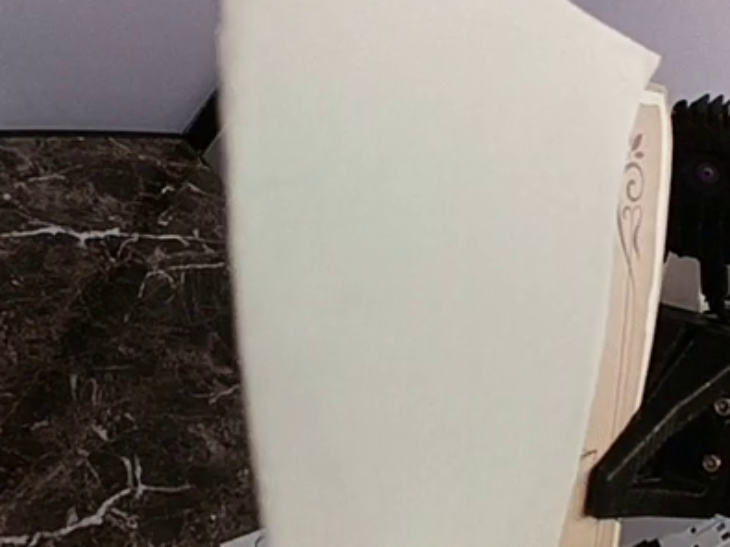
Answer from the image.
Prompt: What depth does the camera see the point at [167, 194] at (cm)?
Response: 69.6cm.

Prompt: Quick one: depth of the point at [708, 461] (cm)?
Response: 18.3cm.

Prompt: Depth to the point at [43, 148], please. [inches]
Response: 23.3in.

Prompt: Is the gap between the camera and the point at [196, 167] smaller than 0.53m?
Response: No.

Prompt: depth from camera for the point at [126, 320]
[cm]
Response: 50.9cm.

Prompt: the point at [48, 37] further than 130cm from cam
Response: No.

